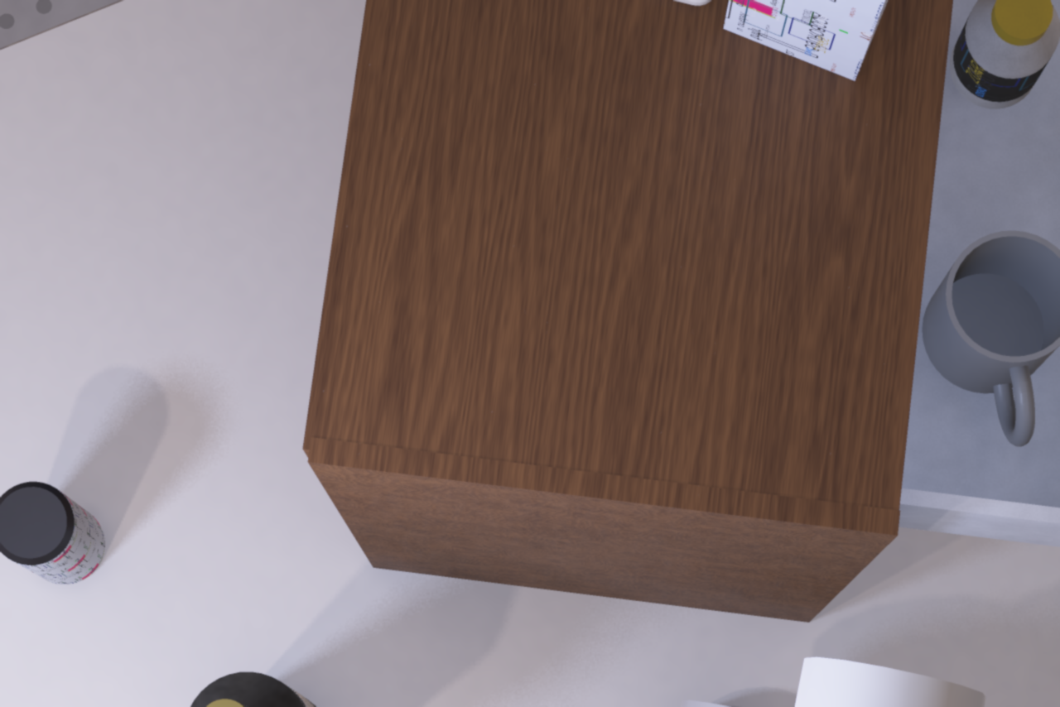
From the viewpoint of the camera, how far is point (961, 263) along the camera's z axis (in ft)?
4.95

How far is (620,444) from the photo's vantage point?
144.9 centimetres

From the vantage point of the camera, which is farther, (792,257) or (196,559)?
(196,559)

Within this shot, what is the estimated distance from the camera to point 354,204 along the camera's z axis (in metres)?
1.47

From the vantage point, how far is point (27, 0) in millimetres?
2703

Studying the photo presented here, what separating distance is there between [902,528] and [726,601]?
0.15 meters

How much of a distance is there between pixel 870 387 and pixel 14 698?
74.2cm

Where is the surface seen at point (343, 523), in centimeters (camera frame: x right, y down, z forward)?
(-12.5, 11.4, 196.4)

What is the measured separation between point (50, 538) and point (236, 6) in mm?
419

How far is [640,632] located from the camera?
1.95 metres

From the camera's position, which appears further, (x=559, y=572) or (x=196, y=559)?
(x=196, y=559)

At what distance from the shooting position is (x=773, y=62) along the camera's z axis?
1.48 metres

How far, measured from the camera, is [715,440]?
57.02 inches

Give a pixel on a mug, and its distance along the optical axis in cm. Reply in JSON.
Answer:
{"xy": [1000, 320], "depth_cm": 157.8}

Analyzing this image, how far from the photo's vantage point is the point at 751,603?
1.87 meters

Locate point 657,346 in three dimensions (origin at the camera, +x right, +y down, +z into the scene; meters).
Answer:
(0.063, -0.004, 1.457)

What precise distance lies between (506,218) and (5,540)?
51.3 cm

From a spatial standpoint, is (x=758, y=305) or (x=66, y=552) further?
(x=66, y=552)
